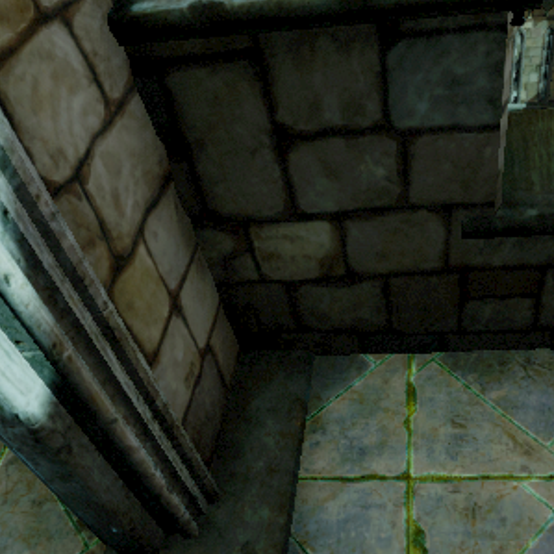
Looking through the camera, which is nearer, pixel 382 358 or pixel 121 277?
pixel 121 277

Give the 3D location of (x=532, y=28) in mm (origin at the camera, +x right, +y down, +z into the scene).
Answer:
(8244, -7857, 18661)

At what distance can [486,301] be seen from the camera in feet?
8.27

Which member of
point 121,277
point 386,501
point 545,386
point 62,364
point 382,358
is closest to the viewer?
point 62,364

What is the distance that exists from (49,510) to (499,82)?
2.44 meters

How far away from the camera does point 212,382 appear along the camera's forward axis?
2.59m

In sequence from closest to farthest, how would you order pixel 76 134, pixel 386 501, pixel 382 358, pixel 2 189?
pixel 2 189, pixel 76 134, pixel 386 501, pixel 382 358

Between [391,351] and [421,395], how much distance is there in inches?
11.7

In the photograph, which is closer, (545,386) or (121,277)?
(121,277)

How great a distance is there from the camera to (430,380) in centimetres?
267

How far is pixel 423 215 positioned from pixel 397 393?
0.86 m

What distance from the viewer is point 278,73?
2018mm

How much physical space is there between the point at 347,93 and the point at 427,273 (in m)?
0.84

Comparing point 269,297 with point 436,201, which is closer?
point 436,201

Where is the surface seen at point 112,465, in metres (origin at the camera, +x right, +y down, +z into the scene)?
(-0.53, 0.63, 2.01)

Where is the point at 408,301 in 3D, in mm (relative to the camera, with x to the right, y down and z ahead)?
(598, 114, 2584)

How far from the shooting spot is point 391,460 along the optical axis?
2.40m

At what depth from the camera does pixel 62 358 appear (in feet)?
5.28

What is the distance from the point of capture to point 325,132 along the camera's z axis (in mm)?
2134

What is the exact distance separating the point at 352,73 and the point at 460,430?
4.92 ft

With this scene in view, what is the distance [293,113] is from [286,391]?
126cm

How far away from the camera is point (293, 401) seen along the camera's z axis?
269 centimetres

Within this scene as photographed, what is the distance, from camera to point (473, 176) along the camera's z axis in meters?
2.13
